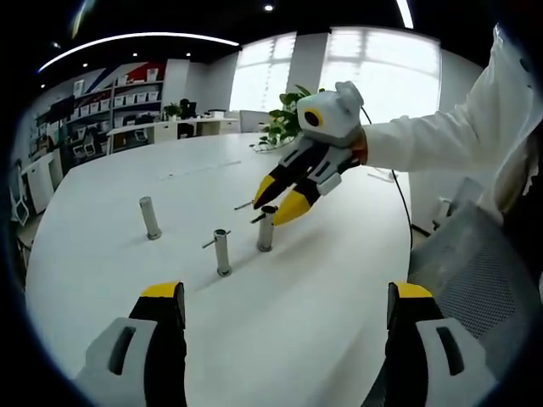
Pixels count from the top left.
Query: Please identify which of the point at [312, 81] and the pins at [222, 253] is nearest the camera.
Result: The pins at [222, 253]
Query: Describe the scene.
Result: Three small metal cylinders stand on a large white table, and a hand-held gripper with yellow-tipped fingers reaches in from the right, held by someone in a white sleeve. Another gripper's fingers show at the bottom edge. Behind the table are shelves, a green plant and bright windows.
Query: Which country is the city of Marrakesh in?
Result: Marrakesh is in Morocco.
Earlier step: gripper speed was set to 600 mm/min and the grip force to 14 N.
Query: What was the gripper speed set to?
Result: The gripper speed was set to 600 mm/min.
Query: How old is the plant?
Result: Can't tell from the photo.
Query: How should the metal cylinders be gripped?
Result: Gently around the sides, keeping them upright.
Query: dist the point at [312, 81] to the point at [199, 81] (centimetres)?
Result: ~395.1 centimeters
